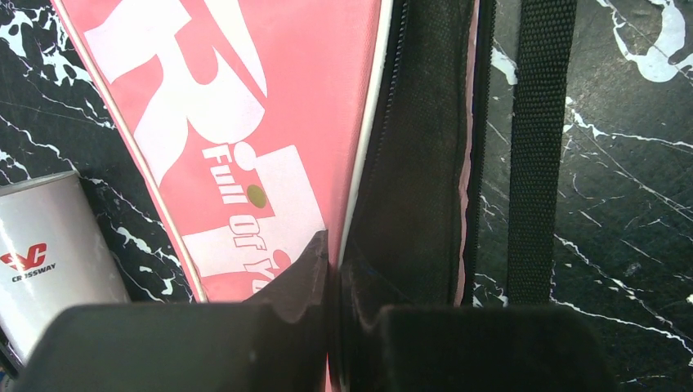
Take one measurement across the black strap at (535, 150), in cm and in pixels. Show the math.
Physical size ≈ 1.9 cm
Edges: (512, 149), (560, 153)
Apparent size = √((560 - 512)² + (153 - 149)²) = 48 px
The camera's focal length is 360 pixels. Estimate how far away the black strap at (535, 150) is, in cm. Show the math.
Distance from the camera = focal length × physical size / apparent size = 360 × 1.9 / 48 = 14.2 cm
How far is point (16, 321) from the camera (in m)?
0.203
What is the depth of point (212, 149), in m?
0.178
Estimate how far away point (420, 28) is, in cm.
13.6
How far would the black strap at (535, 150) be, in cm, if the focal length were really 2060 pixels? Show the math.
Distance from the camera = focal length × physical size / apparent size = 2060 × 1.9 / 48 = 81.5 cm
